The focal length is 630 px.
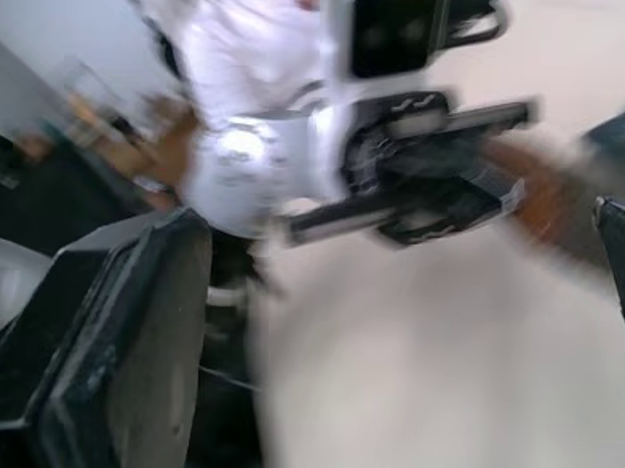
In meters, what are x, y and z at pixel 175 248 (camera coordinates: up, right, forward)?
(-0.002, -0.017, 0.080)

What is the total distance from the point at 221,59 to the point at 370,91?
76.8 cm

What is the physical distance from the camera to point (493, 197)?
240 millimetres

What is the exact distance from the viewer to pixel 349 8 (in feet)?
0.738

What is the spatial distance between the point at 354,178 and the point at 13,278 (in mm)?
209

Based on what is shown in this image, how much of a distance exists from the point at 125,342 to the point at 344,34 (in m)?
0.192

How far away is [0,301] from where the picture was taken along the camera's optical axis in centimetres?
33.8

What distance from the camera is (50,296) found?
0.069 meters

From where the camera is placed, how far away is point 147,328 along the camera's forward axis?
70mm

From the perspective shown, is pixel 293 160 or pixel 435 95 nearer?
pixel 435 95

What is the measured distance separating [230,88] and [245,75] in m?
0.030

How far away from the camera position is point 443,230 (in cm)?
24.7

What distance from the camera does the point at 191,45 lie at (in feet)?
3.209

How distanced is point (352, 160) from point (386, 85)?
0.034 meters

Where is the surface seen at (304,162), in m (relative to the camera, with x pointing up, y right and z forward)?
(0.038, -0.004, 0.323)

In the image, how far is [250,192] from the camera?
1.132 ft

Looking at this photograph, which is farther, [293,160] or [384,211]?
[293,160]

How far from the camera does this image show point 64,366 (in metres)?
0.061

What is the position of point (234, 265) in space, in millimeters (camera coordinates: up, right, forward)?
(-19, -48, 399)

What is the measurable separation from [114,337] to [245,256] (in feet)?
1.102
